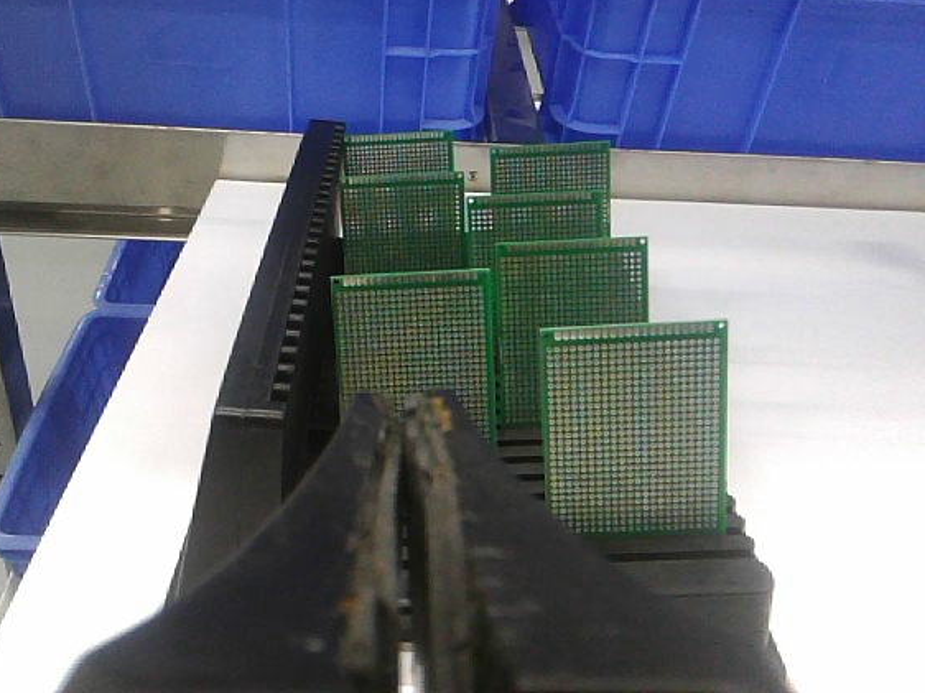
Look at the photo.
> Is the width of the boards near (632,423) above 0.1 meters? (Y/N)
N
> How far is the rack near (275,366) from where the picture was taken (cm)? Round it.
24 centimeters
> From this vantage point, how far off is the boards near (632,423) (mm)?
272 millimeters
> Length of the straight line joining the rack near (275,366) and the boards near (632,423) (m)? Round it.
0.12 meters
